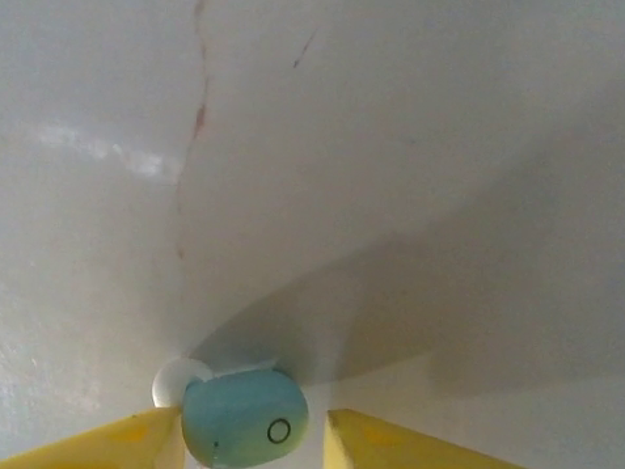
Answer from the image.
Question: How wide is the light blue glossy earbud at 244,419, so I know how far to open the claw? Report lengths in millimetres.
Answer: 22 millimetres

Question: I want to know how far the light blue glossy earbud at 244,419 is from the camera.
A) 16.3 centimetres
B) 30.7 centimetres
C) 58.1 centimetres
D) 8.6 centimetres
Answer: D

